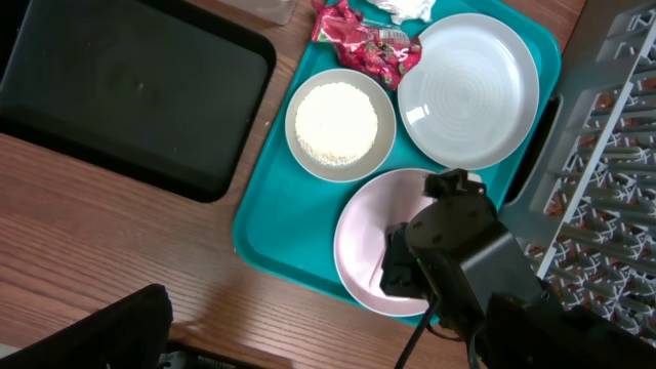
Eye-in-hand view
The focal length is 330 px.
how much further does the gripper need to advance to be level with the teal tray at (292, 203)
around 281 millimeters
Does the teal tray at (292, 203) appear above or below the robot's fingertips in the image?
above
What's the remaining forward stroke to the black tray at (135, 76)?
around 308 millimeters
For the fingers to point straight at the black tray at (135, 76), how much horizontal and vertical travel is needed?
left 213 millimeters; up 20 millimeters
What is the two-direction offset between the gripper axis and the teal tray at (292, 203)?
left 44 millimeters; down 124 millimeters
